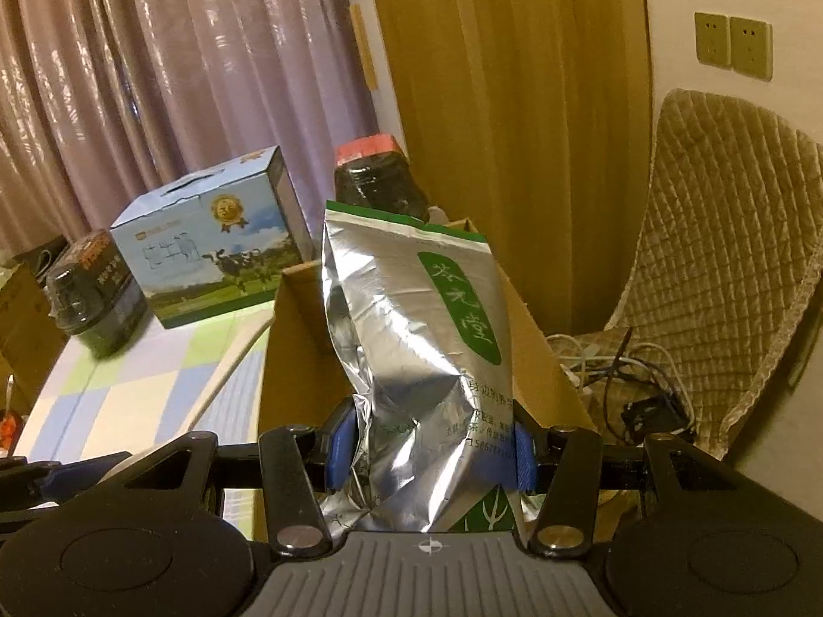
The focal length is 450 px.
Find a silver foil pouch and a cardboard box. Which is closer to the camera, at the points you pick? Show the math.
Silver foil pouch: pixel (416, 310), depth ≈ 13.3 cm
Cardboard box: pixel (207, 243), depth ≈ 59.0 cm
Compare the depths: 13.3 < 59.0
Closer to the camera: silver foil pouch
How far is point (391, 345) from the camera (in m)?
0.126
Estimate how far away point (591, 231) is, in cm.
91.8
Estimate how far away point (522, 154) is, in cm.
78.7
